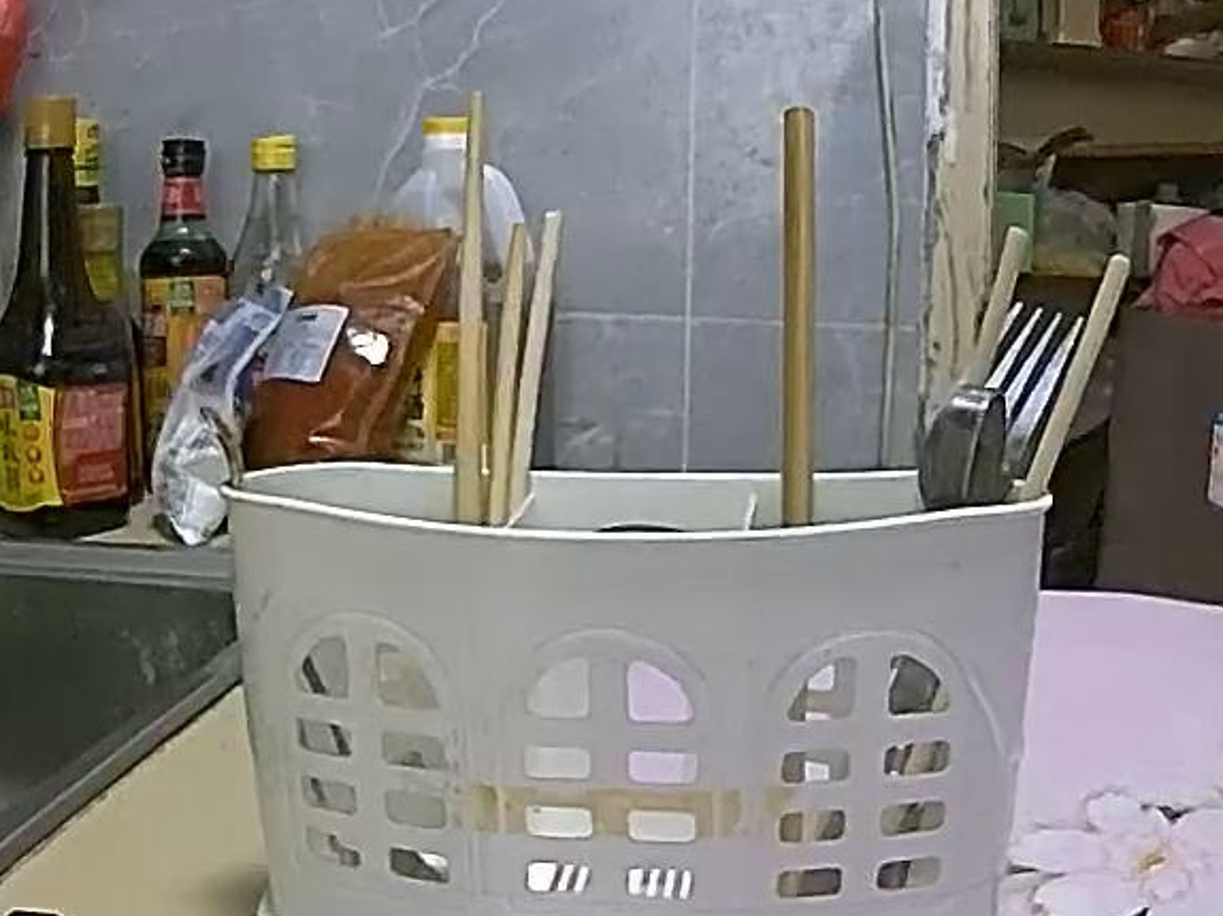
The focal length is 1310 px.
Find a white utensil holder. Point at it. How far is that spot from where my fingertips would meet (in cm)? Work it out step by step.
Where the fingertips would meet: at (630, 897), depth ≈ 13.1 cm
White utensil holder: at (574, 776), depth ≈ 27.3 cm
Ahead = object depth − fingertip depth = 27.3 − 13.1 = 14.2 cm
Right of the fingertips ≈ -1.2 cm
Down from the fingertips ≈ 1.2 cm
Total distance = √(ahead² + right² + down²) = √(14.2² + (-1.2)² + 1.2²) = 14.3 cm
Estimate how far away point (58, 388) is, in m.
0.72
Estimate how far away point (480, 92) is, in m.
0.86
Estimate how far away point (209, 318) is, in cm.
85.6
